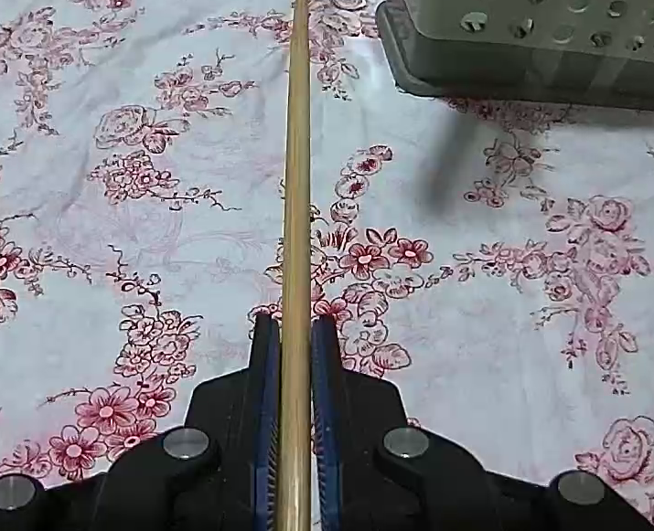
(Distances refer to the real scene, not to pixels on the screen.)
Query: distance between the point at [15, 71] and the point at [163, 15]?
Result: 2.5 inches
Query: The point at [123, 159] and the point at [163, 15]: how much farther off is the second one?
Result: 1.6 inches
Query: How far back from the lens is the point at [15, 71]?
Result: 6.8 inches
Query: distance from camera to the point at [91, 464]?
Result: 4.5 inches
